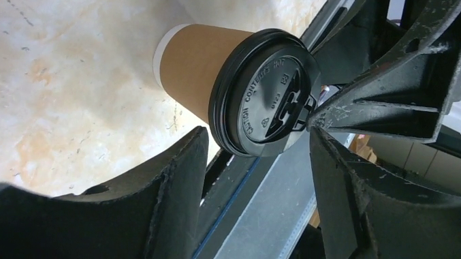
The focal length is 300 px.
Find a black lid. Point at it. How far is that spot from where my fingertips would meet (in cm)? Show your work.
Where the fingertips would meet: pixel (258, 134), depth ≈ 14.9 cm
Black lid: pixel (268, 85), depth ≈ 18.2 cm
Ahead = object depth − fingertip depth = 18.2 − 14.9 = 3.3 cm
Right of the fingertips ≈ 0.6 cm
Down from the fingertips ≈ -2.6 cm
Straight-line distance = √(ahead² + right² + down²) = √(3.3² + 0.6² + (-2.6)²) = 4.2 cm
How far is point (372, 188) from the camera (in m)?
0.074
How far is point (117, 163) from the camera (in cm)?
23.5
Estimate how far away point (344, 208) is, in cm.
8.7
